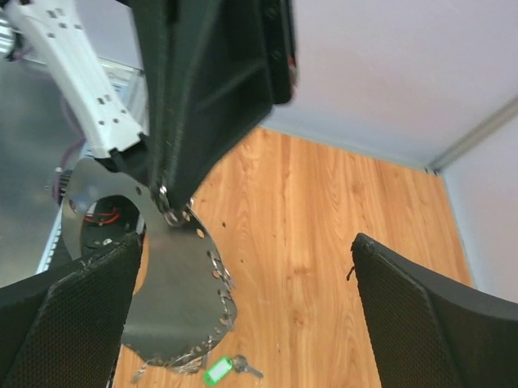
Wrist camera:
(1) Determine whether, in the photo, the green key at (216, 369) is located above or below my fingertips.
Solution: below
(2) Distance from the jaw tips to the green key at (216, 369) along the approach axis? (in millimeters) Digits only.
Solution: 55
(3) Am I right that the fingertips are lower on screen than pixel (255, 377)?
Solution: no
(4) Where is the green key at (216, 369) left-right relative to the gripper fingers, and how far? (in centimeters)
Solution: left 5.7
